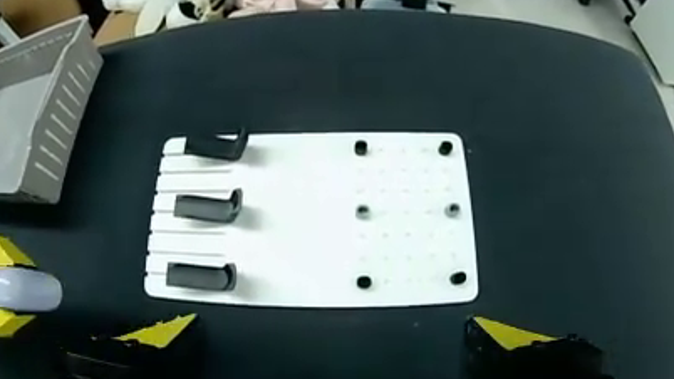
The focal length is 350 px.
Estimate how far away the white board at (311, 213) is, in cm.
31.7
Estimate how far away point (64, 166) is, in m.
0.337
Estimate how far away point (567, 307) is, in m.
0.277
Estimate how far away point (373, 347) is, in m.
0.275
